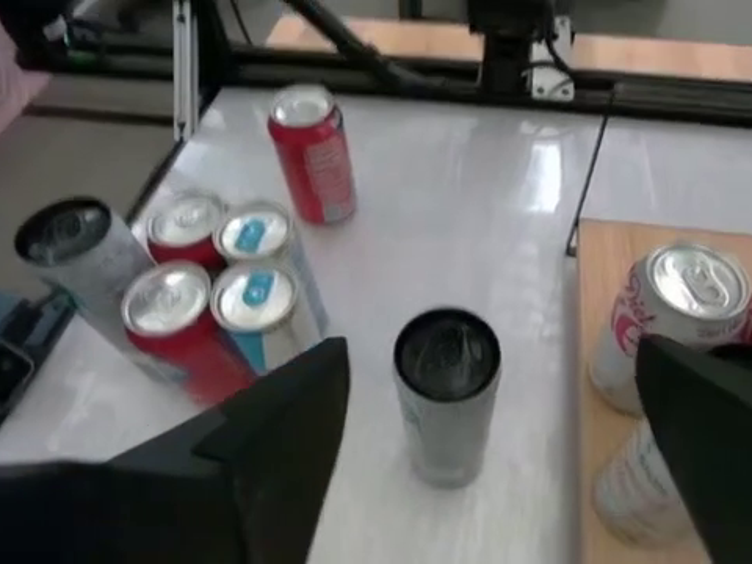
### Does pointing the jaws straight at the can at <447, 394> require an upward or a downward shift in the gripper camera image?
down

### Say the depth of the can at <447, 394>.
approximately 24.3 cm

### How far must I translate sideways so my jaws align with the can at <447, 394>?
left: 0.9 cm

